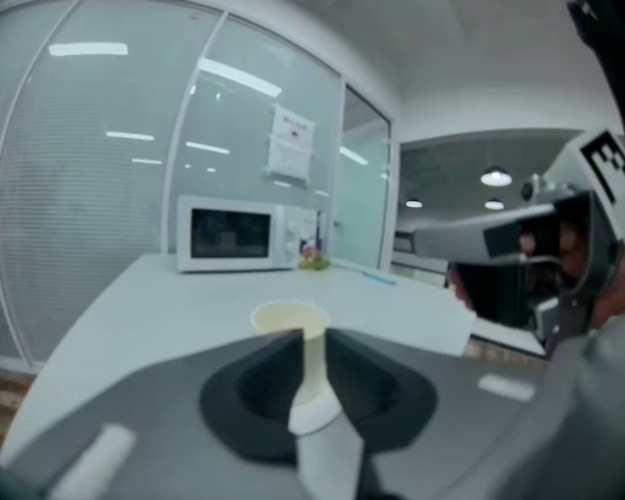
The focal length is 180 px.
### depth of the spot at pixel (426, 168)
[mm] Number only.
4814

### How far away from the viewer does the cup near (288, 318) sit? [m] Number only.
0.191

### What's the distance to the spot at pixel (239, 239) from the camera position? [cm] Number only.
58.5

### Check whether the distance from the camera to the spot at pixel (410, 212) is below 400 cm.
No.

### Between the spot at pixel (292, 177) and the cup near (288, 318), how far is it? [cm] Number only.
108.3

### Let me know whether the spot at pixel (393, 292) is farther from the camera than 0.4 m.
Yes.

